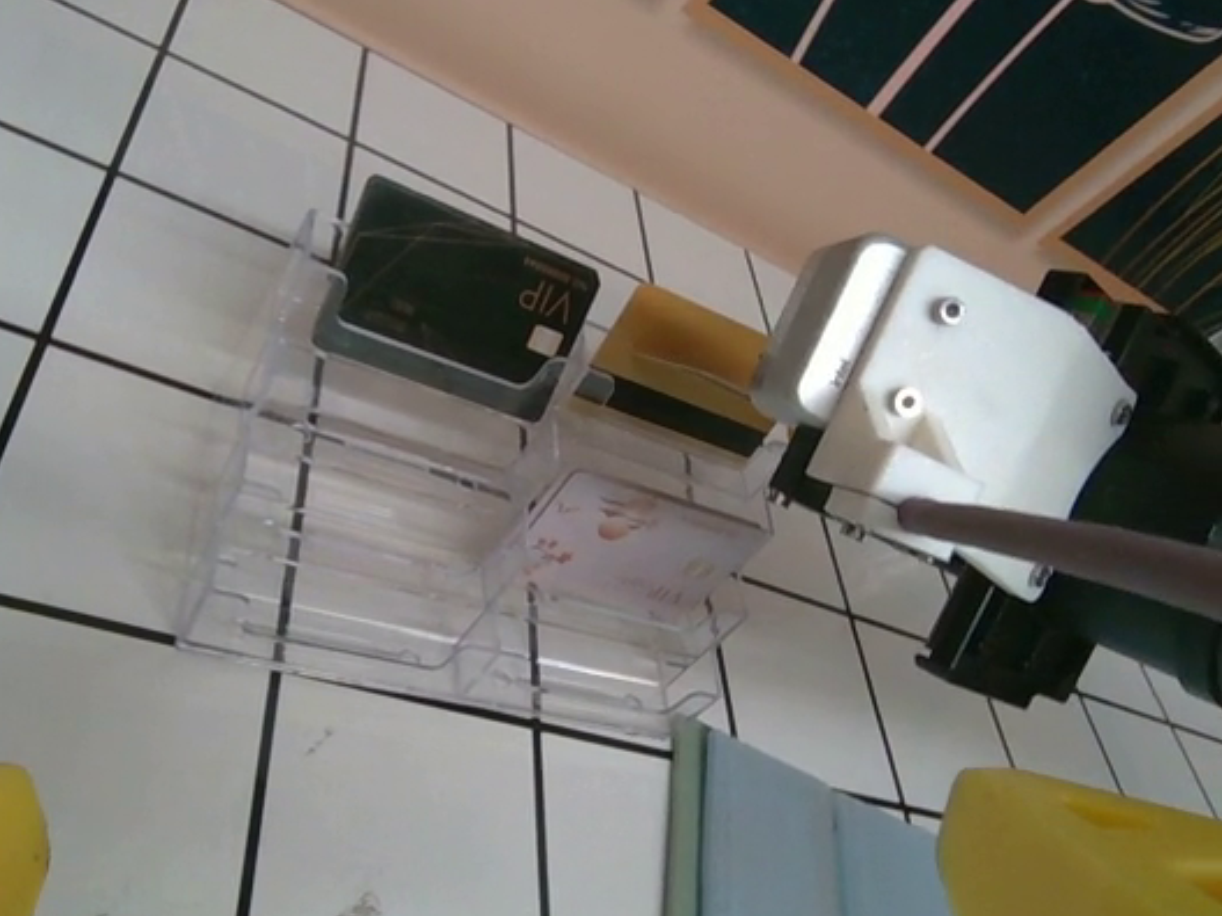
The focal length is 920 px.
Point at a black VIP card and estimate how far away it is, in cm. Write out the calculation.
Position in the image: (451, 291)
Edge pixels: (420, 382), (487, 224)
Apparent size = √((487 − 420)² + (382 − 224)²) = 172 px
Real size ≈ 5.4 cm
Distance from the camera = focal length × real size / apparent size = 920 × 5.4 / 172 = 28.9 cm
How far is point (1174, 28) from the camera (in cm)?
56.9
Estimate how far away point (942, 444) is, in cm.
18.2
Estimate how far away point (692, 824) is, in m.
0.341
